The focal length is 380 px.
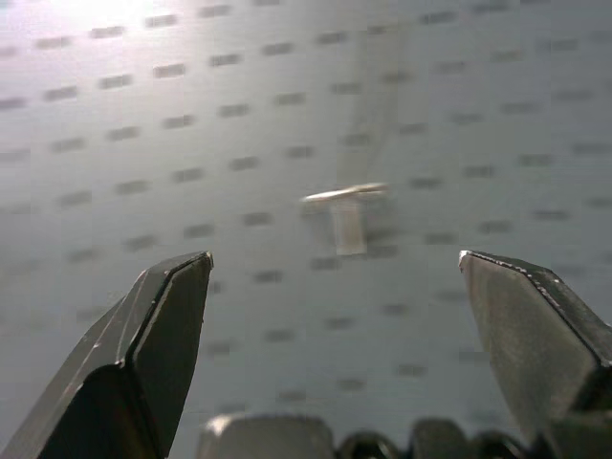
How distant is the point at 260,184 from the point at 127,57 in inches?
3.37

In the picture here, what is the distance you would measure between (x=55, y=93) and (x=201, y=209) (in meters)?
0.09

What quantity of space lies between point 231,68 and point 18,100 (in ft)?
0.32

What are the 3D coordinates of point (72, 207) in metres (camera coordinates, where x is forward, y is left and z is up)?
(0.161, 0.100, 0.010)

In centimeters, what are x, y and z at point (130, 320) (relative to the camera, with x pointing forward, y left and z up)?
(6.8, 3.1, -1.6)

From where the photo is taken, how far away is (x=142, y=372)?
2.48 inches

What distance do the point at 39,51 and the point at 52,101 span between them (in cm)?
2.5

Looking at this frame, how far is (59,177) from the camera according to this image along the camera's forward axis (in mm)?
163

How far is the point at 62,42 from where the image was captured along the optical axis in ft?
0.56

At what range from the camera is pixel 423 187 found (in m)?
0.16

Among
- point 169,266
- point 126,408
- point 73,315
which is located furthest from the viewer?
point 73,315

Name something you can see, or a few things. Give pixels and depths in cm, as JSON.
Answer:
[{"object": "bare metal hook", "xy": [344, 197], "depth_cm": 16.0}]

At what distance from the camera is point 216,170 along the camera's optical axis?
164 mm

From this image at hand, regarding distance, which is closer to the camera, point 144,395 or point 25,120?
point 144,395

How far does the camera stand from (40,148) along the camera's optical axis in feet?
0.54

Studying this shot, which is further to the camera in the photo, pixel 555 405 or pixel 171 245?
pixel 171 245

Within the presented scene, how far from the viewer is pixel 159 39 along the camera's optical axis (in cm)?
17.1

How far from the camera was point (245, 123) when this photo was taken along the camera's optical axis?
167mm
